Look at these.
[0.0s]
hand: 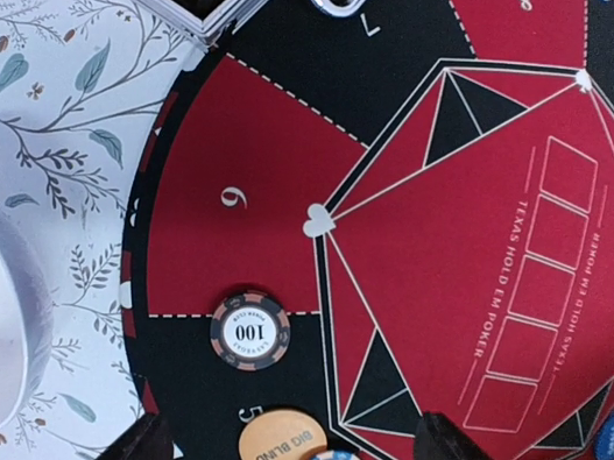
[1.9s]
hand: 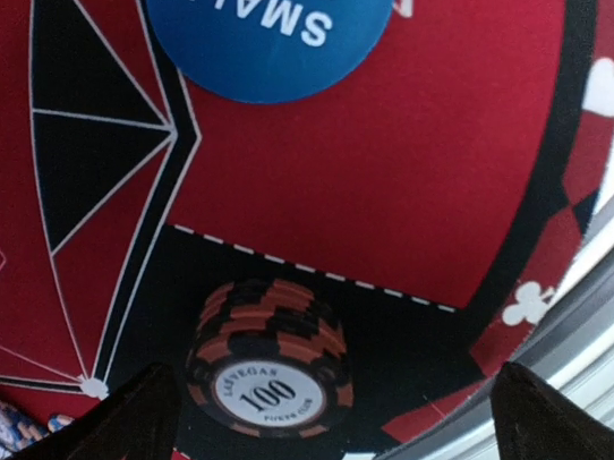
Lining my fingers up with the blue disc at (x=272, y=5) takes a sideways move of 0.5 inches left.
